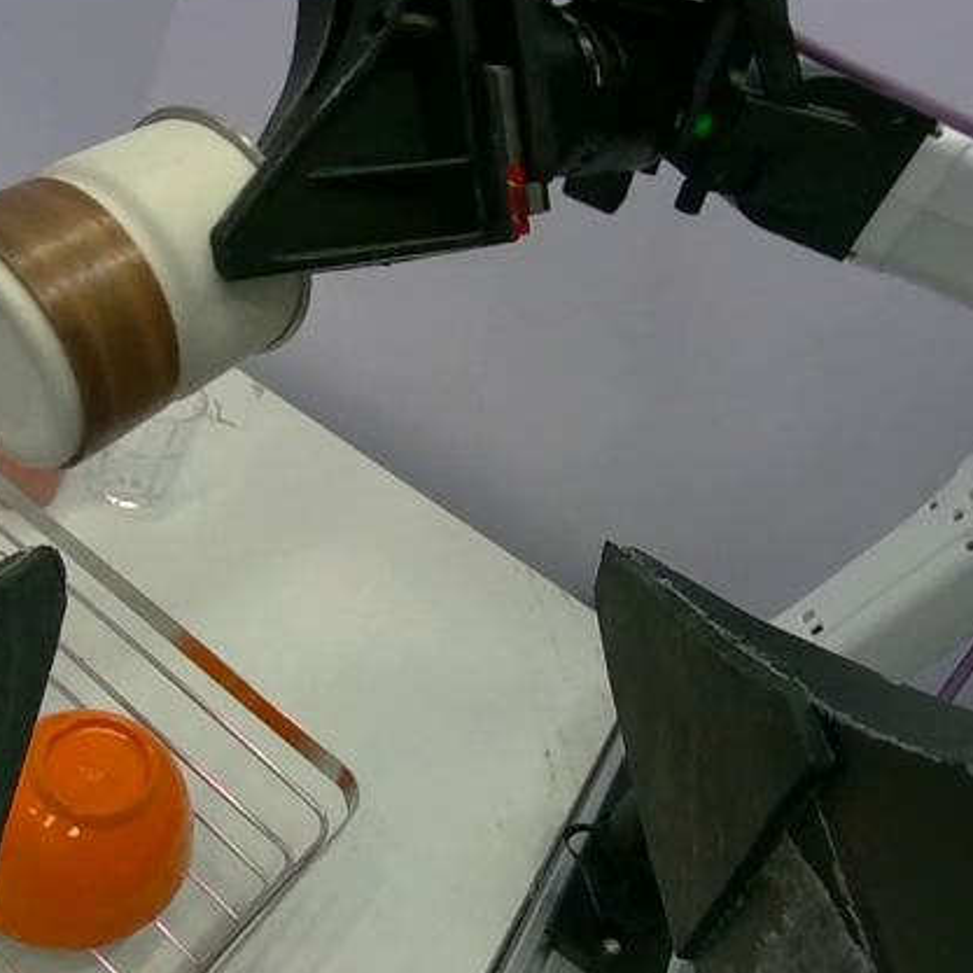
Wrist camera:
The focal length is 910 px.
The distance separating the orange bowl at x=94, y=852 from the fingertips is 31 centimeters.
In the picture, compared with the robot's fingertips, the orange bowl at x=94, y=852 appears lower.
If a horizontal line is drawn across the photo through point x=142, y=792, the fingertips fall above it.
